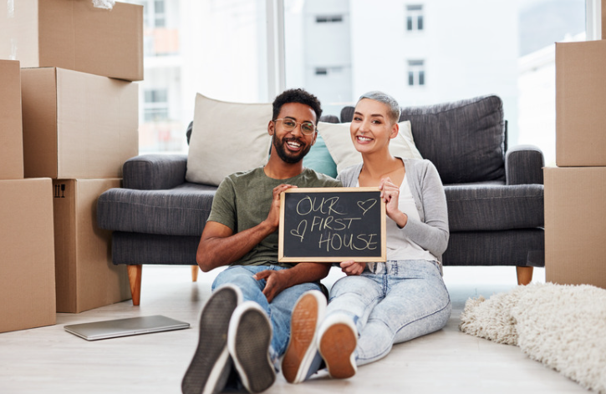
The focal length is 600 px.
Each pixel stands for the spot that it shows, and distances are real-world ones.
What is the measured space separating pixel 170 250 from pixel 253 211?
0.60 metres

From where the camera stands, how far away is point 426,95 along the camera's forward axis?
11.4 ft

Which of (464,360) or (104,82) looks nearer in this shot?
(464,360)

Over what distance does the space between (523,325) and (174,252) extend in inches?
52.5

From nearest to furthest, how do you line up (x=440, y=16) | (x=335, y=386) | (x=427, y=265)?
1. (x=335, y=386)
2. (x=427, y=265)
3. (x=440, y=16)

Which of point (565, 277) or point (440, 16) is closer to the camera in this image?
point (565, 277)

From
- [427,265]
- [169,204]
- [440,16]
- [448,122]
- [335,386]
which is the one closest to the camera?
[335,386]

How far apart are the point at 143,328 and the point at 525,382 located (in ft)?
3.90

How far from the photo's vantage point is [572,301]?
1.58 m

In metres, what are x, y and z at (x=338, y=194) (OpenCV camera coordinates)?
(0.11, -0.01, 1.86)

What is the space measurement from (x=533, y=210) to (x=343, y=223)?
2.58 feet

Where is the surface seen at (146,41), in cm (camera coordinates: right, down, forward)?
(-100, -100, 382)

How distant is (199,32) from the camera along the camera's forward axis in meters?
3.75

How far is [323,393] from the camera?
1.32m

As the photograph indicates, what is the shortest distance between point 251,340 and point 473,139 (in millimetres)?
1793

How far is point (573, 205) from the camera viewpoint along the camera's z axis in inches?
72.4

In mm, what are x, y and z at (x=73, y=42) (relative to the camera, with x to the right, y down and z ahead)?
(-921, -620, 2395)

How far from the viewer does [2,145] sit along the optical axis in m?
2.00

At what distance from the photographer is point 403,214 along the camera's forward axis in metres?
1.80

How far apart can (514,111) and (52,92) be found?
2450 mm

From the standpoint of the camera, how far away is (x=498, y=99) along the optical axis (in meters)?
2.73

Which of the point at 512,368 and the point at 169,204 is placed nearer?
the point at 512,368

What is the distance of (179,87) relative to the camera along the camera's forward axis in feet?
12.5
